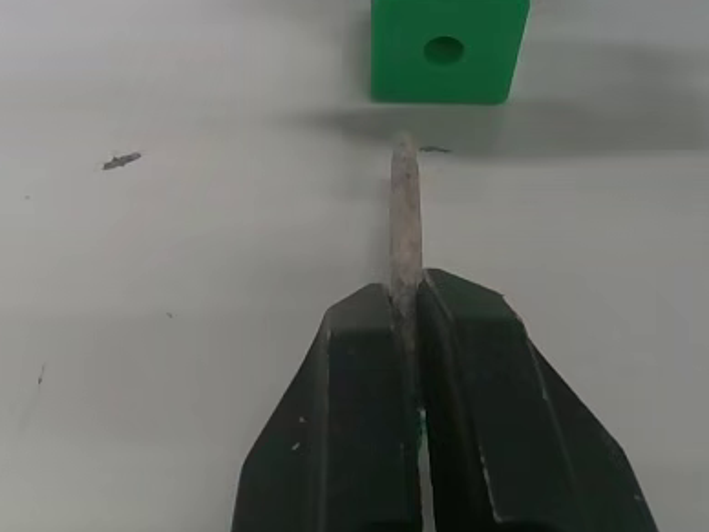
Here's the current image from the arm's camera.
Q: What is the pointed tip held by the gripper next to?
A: It is next to a green block with a round hole in it.
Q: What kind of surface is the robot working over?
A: It is working over a pale, whitish-grey surface with a few dark scuffs and specks.
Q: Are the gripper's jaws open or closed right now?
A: The jaws are closed, pinching a thin pointed object between them.
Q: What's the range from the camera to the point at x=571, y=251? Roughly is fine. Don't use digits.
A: thirteen centimetres
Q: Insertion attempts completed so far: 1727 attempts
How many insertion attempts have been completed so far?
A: 1727 attempts have been completed so far.
